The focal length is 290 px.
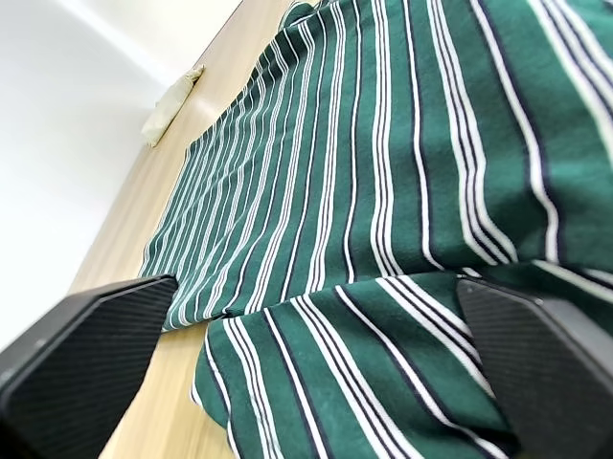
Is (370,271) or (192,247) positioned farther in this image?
(192,247)

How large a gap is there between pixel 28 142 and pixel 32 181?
0.088m

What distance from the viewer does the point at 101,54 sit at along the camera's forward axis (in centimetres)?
76.8

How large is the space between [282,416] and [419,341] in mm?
55

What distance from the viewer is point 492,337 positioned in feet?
0.213

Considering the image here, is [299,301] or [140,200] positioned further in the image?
[140,200]

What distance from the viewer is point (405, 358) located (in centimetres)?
9.1

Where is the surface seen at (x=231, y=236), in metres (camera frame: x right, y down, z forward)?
(-0.060, -0.008, 0.221)

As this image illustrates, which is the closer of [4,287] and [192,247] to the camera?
[192,247]

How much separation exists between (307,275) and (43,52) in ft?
3.132

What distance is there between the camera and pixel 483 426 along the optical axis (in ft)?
0.245

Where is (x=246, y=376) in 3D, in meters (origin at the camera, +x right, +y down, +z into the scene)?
(-0.027, 0.054, 0.121)

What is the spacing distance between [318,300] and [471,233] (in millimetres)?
59

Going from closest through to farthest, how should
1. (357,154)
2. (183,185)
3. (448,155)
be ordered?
(448,155)
(357,154)
(183,185)

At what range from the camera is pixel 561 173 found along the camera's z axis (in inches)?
2.99

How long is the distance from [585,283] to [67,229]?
822 millimetres

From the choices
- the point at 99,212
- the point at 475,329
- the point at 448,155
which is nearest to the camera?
the point at 475,329

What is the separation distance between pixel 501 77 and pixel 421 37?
0.205 feet

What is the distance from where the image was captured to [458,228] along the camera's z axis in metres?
0.093

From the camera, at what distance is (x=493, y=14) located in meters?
0.112

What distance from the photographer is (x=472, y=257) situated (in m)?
0.090

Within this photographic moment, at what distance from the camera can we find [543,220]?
7.8 cm

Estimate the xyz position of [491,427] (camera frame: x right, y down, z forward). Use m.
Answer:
(0.046, 0.046, 0.073)
